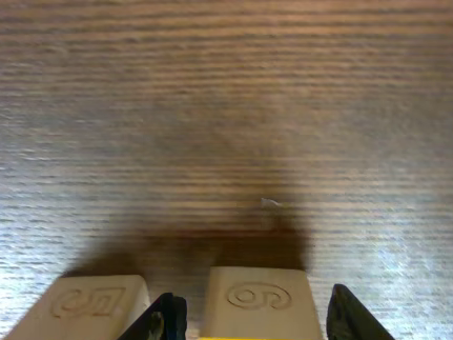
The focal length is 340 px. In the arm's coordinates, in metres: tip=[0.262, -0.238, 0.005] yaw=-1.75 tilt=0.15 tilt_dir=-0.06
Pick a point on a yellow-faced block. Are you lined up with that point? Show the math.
Yellow-faced block: at (258, 315)
Going straight down, the gripper lands at: (240, 311)
Gap right in the picture ≈ 0.004 m
Gap up in the picture ≈ 0.008 m
Picture right, in the arm's axes = (cos(yaw), sin(yaw)) = (cos(-1.75), sin(-1.75)) = (-0.178, -0.984)
Picture up, in the arm's axes = (-sin(yaw), cos(yaw)) = (0.984, -0.178)
Move = gap right × picture right + gap up × picture up = 0.004 × (-0.178, -0.984) + 0.008 × (0.984, -0.178) = (0.007, -0.005) m
Goal = tip + move = (0.262, -0.238) + (0.007, -0.005) = (0.269, -0.243) m
Distance to move = √(0.007² + (-0.005)²) = 0.009 m
Lined up (within 0.02 m)? 0.009 < 0.02, so yes
